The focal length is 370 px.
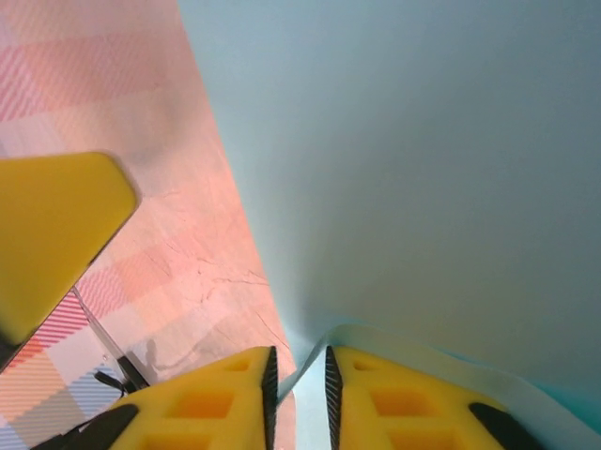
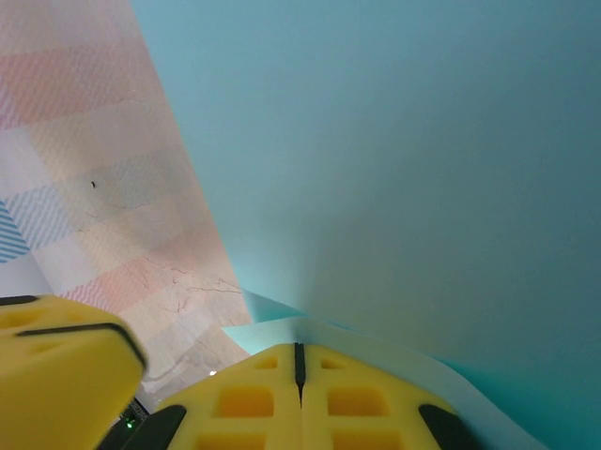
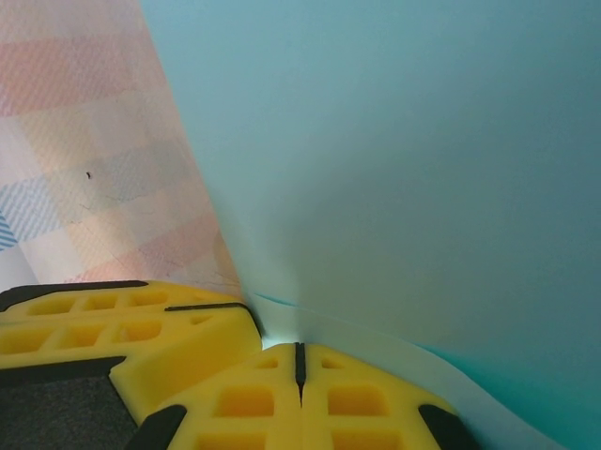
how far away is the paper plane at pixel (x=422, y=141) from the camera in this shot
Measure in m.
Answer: 0.051 m
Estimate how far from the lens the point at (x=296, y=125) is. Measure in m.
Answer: 0.066 m
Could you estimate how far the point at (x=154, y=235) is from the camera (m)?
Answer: 0.135 m
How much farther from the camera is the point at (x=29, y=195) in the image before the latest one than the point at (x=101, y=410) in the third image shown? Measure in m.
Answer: 0.226 m
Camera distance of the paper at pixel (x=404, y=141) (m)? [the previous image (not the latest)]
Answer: 0.051 m
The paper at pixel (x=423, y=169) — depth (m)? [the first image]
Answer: 0.055 m
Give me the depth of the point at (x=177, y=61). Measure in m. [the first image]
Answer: 0.091 m
